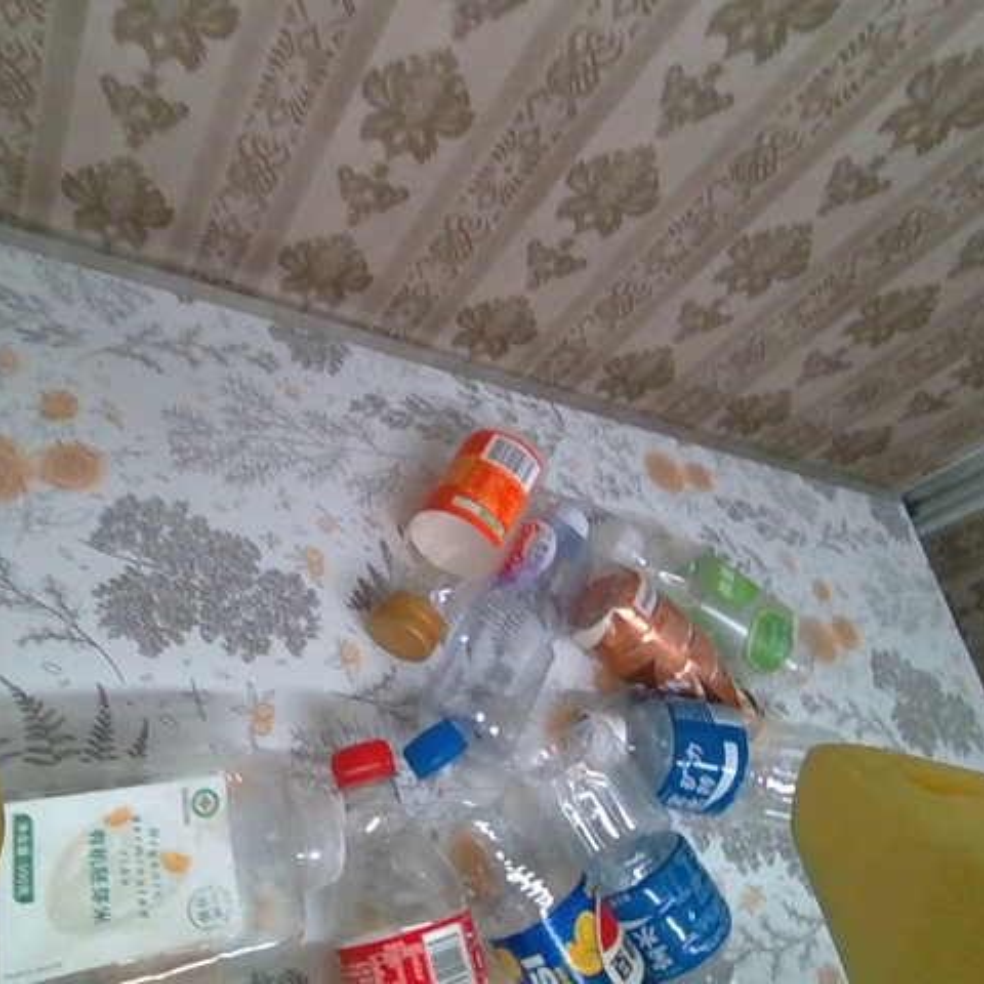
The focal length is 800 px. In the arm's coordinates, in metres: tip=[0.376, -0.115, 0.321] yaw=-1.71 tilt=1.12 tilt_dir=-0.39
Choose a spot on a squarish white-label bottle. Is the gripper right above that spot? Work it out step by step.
Squarish white-label bottle: at (138, 872)
Spot straight below the gripper: (71, 955)
Offset right in the image ≈ 0.019 m
Offset up in the image ≈ 0.029 m
Image right, in the arm's axes = (cos(yaw), sin(yaw)) = (cos(-1.71), sin(-1.71)) = (-0.139, -0.990)
Image up, in the arm's axes = (-sin(yaw), cos(yaw)) = (0.990, -0.139)
Move = offset right · image right + offset up · image up = 0.019 · (-0.139, -0.990) + 0.029 · (0.990, -0.139) = (0.026, -0.023) m
New position = tip + move = (0.376, -0.115) + (0.026, -0.023) = (0.402, -0.138) m
Length of the move = √(0.026² + (-0.023)²) = 0.035 m
Lined up (within 0.02 m)? 0.035 ≥ 0.02, so no
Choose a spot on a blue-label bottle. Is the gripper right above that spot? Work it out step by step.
Blue-label bottle: at (681, 759)
Spot straight below the gripper: (71, 955)
Offset right in the image ≈ 0.308 m
Offset up in the image ≈ 0.106 m
Image right, in the arm's axes = (cos(yaw), sin(yaw)) = (cos(-1.71), sin(-1.71)) = (-0.139, -0.990)
Image up, in the arm's axes = (-sin(yaw), cos(yaw)) = (0.990, -0.139)
Move = offset right · image right + offset up · image up = 0.308 · (-0.139, -0.990) + 0.106 · (0.990, -0.139) = (0.062, -0.320) m
New position = tip + move = (0.376, -0.115) + (0.062, -0.320) = (0.438, -0.435) m
Length of the move = √(0.062² + (-0.320)²) = 0.326 m
Lined up (within 0.02 m)? 0.326 ≥ 0.02, so no
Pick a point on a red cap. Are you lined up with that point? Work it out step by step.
Red cap: at (363, 763)
Spot straight below the gripper: (71, 955)
Offset right in the image ≈ 0.115 m
Offset up in the image ≈ 0.084 m
Image right, in the arm's axes = (cos(yaw), sin(yaw)) = (cos(-1.71), sin(-1.71)) = (-0.139, -0.990)
Image up, in the arm's axes = (-sin(yaw), cos(yaw)) = (0.990, -0.139)
Move = offset right · image right + offset up · image up = 0.115 · (-0.139, -0.990) + 0.084 · (0.990, -0.139) = (0.067, -0.126) m
New position = tip + move = (0.376, -0.115) + (0.067, -0.126) = (0.443, -0.241) m
Length of the move = √(0.067² + (-0.126)²) = 0.143 m
Lined up (within 0.02 m)? 0.143 ≥ 0.02, so no
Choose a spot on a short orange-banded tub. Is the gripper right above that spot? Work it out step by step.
Short orange-banded tub: at (472, 499)
Spot straight below the gripper: (71, 955)
Offset right in the image ≈ 0.175 m
Offset up in the image ≈ 0.237 m
Image right, in the arm's axes = (cos(yaw), sin(yaw)) = (cos(-1.71), sin(-1.71)) = (-0.139, -0.990)
Image up, in the arm's axes = (-sin(yaw), cos(yaw)) = (0.990, -0.139)
Move = offset right · image right + offset up · image up = 0.175 · (-0.139, -0.990) + 0.237 · (0.990, -0.139) = (0.210, -0.206) m
New position = tip + move = (0.376, -0.115) + (0.210, -0.206) = (0.586, -0.321) m
Length of the move = √(0.210² + (-0.206)²) = 0.294 m
Lined up (within 0.02 m)? 0.294 ≥ 0.02, so no
